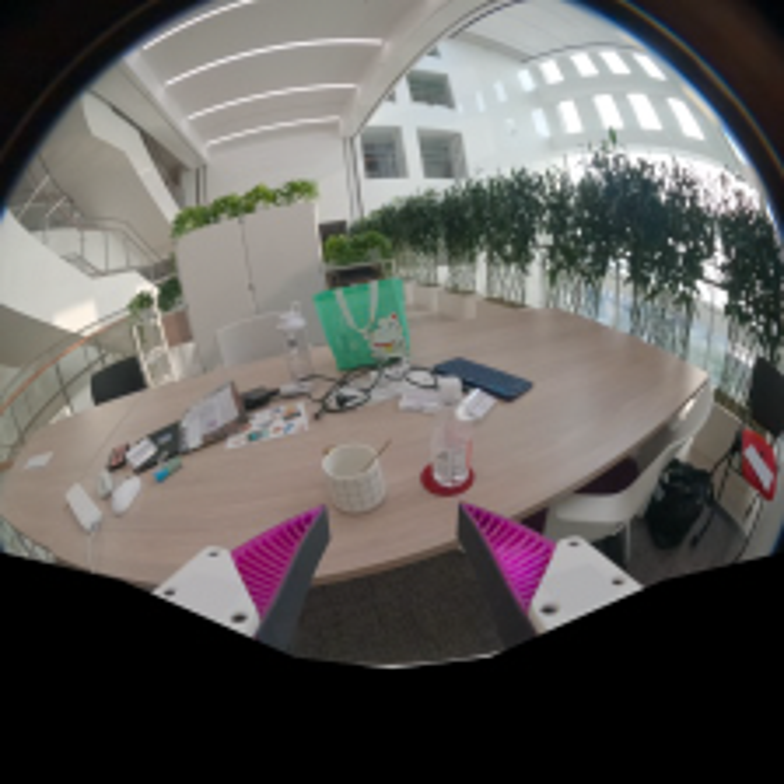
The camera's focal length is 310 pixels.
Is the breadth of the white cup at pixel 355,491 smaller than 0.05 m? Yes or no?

No

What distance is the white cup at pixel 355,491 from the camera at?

About 42 cm from the camera.

